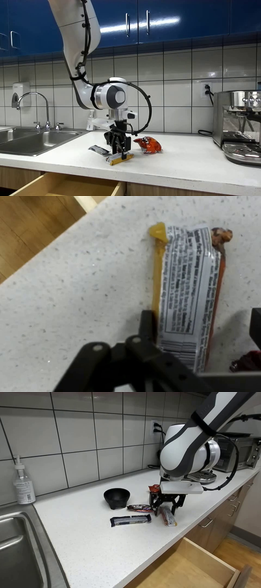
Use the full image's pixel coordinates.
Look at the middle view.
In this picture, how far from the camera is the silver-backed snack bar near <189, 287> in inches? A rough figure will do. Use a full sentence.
Seen from the camera, the silver-backed snack bar near <189, 287> lies at a depth of 5 inches.
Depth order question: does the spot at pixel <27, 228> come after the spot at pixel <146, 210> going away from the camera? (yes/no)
yes
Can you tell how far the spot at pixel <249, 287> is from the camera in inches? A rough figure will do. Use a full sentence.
The image puts the spot at pixel <249, 287> at a depth of 6 inches.
